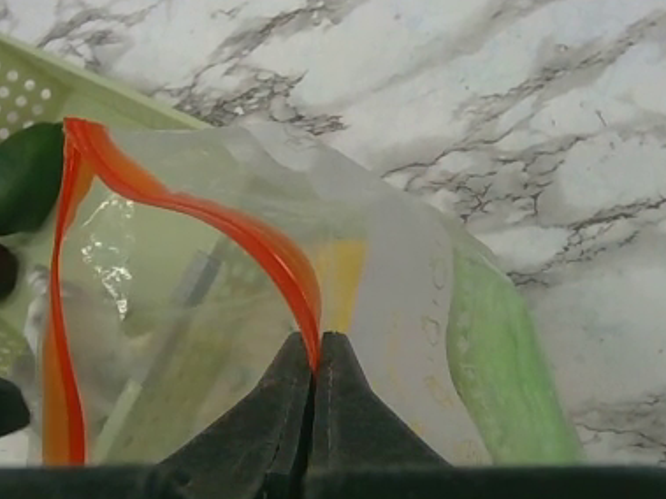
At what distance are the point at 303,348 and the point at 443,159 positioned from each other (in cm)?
30.0

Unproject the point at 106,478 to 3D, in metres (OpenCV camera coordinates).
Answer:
(-0.011, 0.011, 0.034)

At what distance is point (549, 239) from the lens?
14.76 inches

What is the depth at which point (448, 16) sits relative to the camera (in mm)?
442

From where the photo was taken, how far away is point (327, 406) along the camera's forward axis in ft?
0.331

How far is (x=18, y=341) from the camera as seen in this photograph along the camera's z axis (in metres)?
0.525

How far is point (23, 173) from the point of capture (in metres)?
0.523

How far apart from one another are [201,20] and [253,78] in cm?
8.3

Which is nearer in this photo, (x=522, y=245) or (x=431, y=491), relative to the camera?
(x=431, y=491)

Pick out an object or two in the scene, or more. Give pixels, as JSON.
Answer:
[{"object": "zipper strip", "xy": [259, 248]}]

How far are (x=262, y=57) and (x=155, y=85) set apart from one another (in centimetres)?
9.9

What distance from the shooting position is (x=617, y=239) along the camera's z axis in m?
0.358

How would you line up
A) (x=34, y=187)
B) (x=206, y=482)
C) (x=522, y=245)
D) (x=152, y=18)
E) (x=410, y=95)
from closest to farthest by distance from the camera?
(x=206, y=482) < (x=522, y=245) < (x=410, y=95) < (x=34, y=187) < (x=152, y=18)

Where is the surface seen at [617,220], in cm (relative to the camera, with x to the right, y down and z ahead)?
(15.1, -1.5, 36.1)

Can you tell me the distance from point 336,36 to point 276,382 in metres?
0.403

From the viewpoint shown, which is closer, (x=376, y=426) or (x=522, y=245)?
(x=376, y=426)

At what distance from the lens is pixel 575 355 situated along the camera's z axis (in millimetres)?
353

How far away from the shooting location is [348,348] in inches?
5.34
